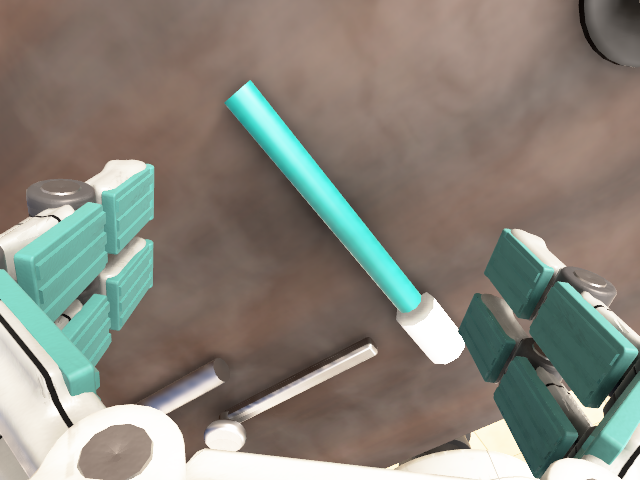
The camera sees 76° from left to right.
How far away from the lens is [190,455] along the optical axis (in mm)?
309

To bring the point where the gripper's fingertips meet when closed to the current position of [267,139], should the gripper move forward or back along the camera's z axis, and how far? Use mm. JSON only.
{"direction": "forward", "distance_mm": 37}

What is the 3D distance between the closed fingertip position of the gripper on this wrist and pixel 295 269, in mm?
89

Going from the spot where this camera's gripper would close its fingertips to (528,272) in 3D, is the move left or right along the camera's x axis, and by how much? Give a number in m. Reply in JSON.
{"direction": "right", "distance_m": 0.063}

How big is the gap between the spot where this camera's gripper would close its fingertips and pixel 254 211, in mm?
81

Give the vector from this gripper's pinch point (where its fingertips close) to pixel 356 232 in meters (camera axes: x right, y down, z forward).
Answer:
(0.018, -0.010, 0.059)

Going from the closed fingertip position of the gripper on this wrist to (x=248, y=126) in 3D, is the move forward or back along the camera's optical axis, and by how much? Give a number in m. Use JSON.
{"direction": "forward", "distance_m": 0.035}

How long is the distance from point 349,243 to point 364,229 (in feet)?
0.035

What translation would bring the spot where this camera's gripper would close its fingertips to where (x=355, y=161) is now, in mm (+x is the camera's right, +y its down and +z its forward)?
(17, -46, 58)

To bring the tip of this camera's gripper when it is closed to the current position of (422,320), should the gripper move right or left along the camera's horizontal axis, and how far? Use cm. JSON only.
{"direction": "right", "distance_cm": 5.7}

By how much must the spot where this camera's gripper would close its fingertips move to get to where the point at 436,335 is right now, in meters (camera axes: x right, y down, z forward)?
(0.066, 0.049, 0.085)

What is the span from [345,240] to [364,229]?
1.1cm

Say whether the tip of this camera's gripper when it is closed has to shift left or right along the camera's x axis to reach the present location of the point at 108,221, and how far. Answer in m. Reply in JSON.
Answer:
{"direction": "left", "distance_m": 0.059}

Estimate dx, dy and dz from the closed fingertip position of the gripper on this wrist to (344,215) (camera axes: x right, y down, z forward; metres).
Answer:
(0.011, -0.018, 0.056)

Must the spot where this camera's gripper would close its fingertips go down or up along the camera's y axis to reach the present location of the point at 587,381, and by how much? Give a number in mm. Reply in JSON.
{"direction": "down", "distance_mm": 28}

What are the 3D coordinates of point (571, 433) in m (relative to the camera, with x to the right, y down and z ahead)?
(0.063, 0.049, 0.103)

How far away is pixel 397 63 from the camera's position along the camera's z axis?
18.6 cm

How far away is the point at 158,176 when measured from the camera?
0.209 metres

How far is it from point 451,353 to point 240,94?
18.3cm

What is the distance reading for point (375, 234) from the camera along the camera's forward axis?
0.741 ft
